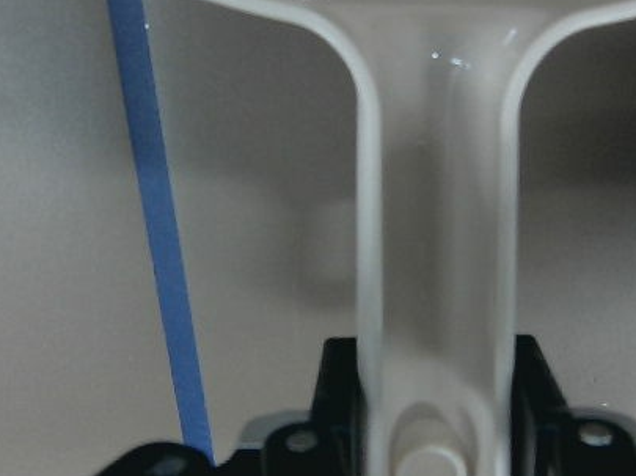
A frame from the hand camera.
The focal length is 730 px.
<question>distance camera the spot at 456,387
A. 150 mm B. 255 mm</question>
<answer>A. 150 mm</answer>
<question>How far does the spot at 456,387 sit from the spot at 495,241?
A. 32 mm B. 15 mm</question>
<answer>A. 32 mm</answer>
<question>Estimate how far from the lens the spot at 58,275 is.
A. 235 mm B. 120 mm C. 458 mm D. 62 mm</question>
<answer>A. 235 mm</answer>
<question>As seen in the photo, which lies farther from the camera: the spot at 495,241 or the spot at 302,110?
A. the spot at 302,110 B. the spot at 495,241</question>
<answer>A. the spot at 302,110</answer>
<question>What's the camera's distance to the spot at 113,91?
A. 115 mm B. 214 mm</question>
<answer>B. 214 mm</answer>
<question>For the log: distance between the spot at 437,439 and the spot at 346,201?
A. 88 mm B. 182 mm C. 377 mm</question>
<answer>A. 88 mm</answer>
